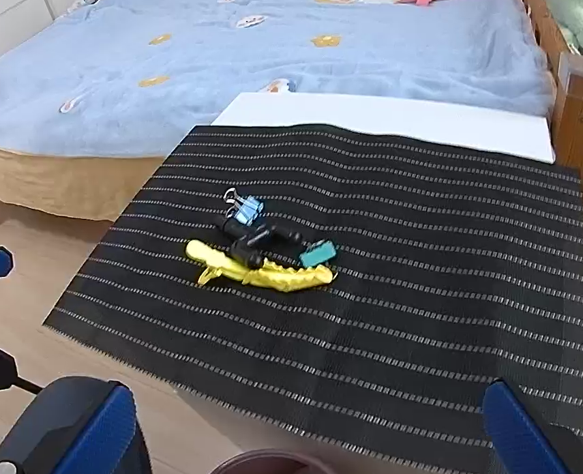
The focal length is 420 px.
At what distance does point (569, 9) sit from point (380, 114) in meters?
0.851

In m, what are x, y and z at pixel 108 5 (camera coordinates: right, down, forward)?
(-0.829, -1.055, 1.560)

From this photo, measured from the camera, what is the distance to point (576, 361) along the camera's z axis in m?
0.218

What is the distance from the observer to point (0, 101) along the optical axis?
112.4 cm

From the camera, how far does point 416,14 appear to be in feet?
2.935

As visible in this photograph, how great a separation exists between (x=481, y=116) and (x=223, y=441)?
679mm

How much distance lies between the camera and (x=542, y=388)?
21.2cm

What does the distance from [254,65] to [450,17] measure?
49.1cm

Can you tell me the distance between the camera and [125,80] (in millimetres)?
853

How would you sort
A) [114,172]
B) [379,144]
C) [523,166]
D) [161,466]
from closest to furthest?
[523,166]
[379,144]
[161,466]
[114,172]

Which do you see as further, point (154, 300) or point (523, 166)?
point (523, 166)

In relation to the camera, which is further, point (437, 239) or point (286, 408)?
point (437, 239)

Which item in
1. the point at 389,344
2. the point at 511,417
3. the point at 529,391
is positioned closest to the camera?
the point at 511,417

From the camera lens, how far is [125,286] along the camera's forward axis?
0.339 meters

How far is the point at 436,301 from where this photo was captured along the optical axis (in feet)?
0.896

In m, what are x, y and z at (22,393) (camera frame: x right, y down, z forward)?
(-0.685, 0.380, 0.848)

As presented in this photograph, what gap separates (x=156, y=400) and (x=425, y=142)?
2.331 feet

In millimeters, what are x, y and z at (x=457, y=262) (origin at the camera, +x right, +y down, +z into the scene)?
(122, 18, 291)

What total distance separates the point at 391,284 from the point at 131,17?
1613 millimetres

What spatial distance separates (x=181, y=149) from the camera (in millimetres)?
476

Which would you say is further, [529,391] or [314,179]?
[314,179]

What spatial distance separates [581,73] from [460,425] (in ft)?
1.291

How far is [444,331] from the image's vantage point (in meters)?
0.256
